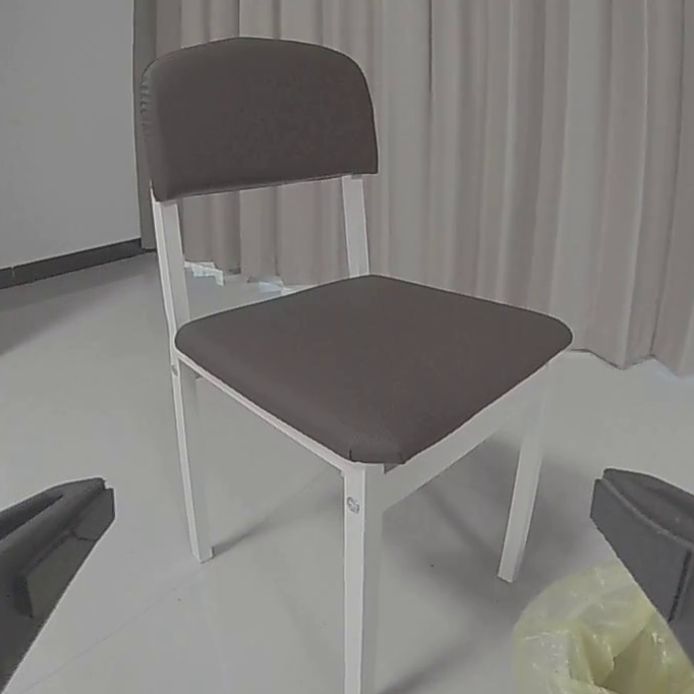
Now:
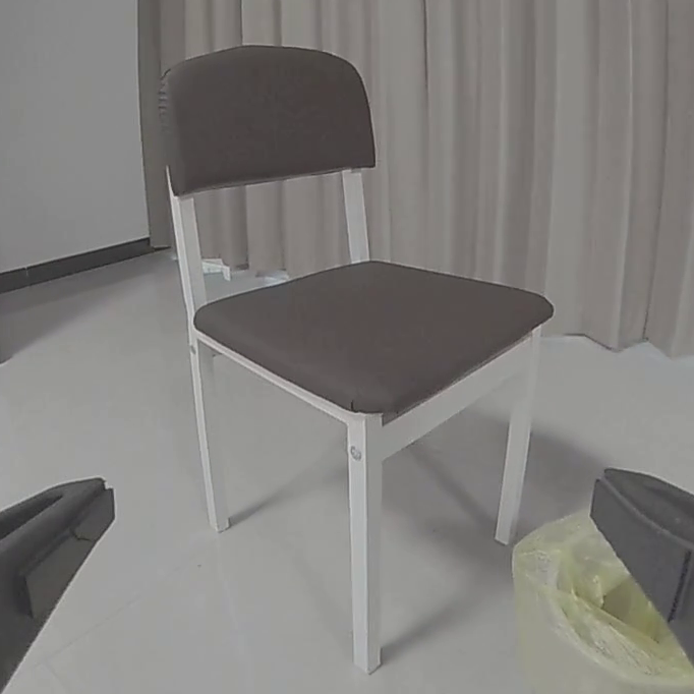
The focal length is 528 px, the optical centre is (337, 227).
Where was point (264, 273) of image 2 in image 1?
[257, 278]
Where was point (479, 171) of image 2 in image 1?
[484, 178]
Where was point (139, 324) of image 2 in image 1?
[128, 328]
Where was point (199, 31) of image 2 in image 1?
[196, 24]
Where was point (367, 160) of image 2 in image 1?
[369, 164]
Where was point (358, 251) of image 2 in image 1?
[357, 260]
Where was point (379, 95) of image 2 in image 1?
[381, 93]
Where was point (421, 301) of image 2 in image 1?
[427, 324]
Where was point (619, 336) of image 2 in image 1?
[625, 352]
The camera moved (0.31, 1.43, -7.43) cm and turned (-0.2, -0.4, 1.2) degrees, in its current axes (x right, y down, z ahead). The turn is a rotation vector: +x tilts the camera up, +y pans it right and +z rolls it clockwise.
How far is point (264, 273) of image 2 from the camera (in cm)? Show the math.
Match in image 1: (257, 278)
Lens distortion: small
With the camera's turn undone = (257, 278) rotated by (0.2, 0.4, -1.2) degrees = (262, 278)
Disparity in y = 278 - 273 = 5 px, too small to triangulate
Estimated depth ≈ 227.1 cm
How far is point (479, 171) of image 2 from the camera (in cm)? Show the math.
Match in image 1: (484, 178)
Lens distortion: small
With the camera's turn undone = (484, 178) rotated by (0.2, 0.4, -1.2) degrees = (487, 173)
Disparity in x = 487 - 479 = 8 px, too small to triangulate
Estimated depth ≈ 168.2 cm
